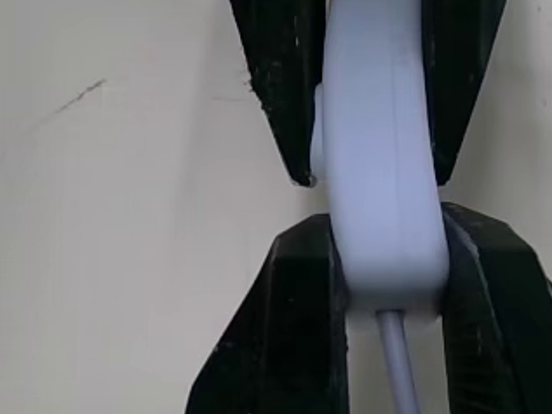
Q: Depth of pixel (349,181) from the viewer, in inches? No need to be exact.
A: It's 3 inches away.
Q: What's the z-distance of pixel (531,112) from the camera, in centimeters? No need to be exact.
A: It's about 19 centimeters away.
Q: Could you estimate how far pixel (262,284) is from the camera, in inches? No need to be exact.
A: Roughly 3 inches from the viewpoint.
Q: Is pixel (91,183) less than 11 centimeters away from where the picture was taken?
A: No.
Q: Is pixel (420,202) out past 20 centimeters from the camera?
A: No.
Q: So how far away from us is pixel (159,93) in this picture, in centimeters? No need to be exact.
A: That's 19 centimeters.
